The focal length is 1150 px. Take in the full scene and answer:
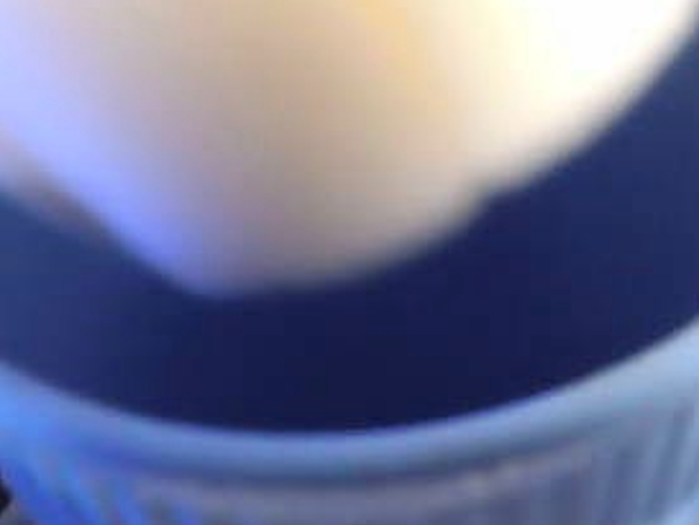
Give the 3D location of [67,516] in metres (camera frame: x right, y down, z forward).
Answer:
(-0.019, 0.017, 0.080)

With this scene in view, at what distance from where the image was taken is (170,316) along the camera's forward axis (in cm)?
13.4

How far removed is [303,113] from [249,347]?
1.20 inches

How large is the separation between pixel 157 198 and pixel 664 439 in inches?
2.90

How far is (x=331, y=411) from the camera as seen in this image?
0.497 ft

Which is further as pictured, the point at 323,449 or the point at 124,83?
the point at 124,83

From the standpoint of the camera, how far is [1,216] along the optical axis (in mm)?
110

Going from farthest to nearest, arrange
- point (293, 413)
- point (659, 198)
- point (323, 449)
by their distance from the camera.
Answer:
point (293, 413) → point (659, 198) → point (323, 449)

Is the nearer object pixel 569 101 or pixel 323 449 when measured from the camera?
pixel 323 449

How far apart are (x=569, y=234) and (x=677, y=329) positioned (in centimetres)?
2.0

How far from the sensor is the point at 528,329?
0.140m

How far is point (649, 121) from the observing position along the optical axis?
116 millimetres

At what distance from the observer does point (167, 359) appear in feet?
0.435

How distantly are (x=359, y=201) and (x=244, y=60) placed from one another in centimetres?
2.2

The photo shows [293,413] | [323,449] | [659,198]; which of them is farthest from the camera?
[293,413]

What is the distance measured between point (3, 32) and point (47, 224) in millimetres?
23

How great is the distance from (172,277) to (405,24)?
0.133 ft

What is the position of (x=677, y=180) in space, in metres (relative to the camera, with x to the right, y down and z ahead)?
(0.033, -0.008, 0.113)

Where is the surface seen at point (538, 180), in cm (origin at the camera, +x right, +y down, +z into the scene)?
(2.2, -1.0, 13.4)

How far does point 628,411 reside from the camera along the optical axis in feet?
0.218

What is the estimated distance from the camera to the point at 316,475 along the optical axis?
2.54 inches

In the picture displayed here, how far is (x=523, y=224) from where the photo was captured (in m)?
0.137
